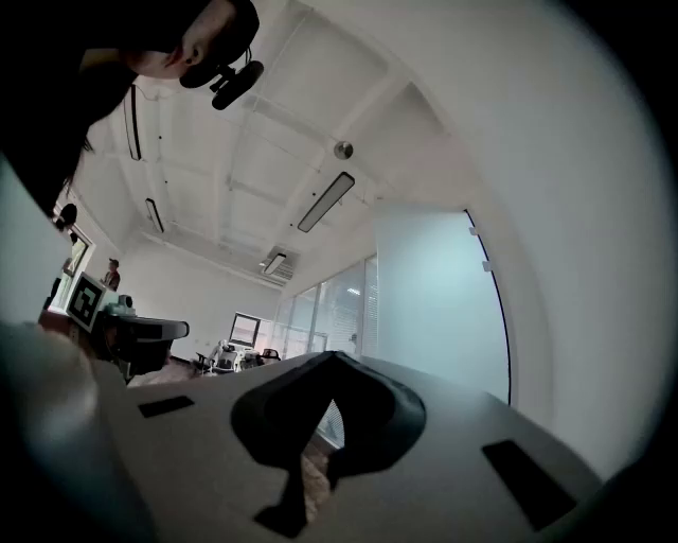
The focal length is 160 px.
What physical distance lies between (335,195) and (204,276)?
461.6 centimetres

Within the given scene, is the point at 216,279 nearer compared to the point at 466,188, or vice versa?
the point at 466,188

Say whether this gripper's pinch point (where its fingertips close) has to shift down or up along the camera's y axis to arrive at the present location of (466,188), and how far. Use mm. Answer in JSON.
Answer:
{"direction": "up", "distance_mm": 851}

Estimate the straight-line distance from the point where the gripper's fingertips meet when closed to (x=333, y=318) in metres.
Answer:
2.30

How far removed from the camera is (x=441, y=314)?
2.582 ft

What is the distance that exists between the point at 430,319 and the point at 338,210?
278.5 cm

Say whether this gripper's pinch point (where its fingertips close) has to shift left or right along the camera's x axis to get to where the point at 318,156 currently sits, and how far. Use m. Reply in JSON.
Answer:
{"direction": "left", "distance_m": 0.273}

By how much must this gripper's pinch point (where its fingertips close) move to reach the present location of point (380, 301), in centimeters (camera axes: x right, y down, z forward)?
(23.5, 10.8, 70.4)

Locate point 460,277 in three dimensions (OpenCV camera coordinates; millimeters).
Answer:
(806, 42, 897)

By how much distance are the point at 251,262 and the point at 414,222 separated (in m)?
4.89

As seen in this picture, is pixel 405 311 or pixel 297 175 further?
pixel 297 175

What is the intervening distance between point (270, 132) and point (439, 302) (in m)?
2.80

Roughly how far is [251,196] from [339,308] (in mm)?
2718

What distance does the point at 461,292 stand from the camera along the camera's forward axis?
2.787 feet

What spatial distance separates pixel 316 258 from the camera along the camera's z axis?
3.65 metres

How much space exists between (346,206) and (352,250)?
1041 millimetres

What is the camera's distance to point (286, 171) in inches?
92.79

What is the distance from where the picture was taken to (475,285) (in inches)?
34.33

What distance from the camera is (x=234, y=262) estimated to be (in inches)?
174.69

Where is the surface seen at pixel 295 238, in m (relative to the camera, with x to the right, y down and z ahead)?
(-1.069, -0.835, 3.968)

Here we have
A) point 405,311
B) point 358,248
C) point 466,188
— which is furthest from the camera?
point 358,248

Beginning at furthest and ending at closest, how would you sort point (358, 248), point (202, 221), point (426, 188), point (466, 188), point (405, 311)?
point (202, 221) > point (358, 248) > point (426, 188) > point (466, 188) > point (405, 311)

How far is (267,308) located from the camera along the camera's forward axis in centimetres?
490.2

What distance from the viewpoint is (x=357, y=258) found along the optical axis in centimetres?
232.1

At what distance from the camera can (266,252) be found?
4.59m

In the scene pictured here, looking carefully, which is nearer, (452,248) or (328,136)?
(452,248)

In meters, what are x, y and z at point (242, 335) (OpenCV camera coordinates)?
(-2.979, 2.036, 4.410)
